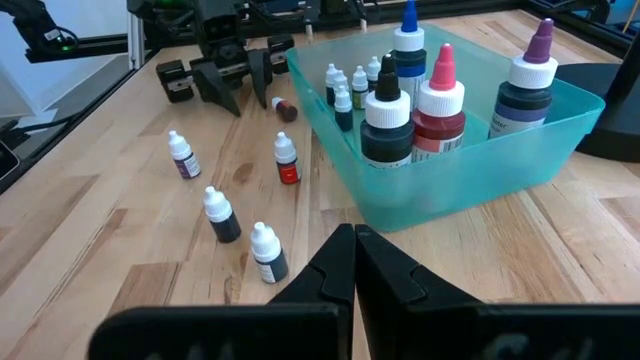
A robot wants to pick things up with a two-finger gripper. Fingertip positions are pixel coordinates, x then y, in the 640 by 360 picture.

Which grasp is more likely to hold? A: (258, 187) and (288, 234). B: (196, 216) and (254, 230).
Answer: B

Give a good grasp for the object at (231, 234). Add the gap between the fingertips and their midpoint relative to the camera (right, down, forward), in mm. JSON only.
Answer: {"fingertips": [[206, 217], [242, 229]], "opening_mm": 34, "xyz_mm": [-76, 31, 244]}

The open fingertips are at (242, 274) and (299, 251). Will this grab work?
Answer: Yes

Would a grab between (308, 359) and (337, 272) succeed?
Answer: No

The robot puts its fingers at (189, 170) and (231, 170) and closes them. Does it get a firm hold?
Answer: No

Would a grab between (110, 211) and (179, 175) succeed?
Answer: No

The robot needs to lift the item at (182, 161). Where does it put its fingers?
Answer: [[169, 162], [202, 162]]

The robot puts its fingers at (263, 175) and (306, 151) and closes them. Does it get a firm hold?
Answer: Yes

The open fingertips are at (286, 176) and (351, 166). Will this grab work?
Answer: No

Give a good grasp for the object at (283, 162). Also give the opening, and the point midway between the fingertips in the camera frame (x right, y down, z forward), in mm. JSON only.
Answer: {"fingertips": [[257, 164], [319, 166]], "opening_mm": 58, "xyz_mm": [-34, -15, 290]}

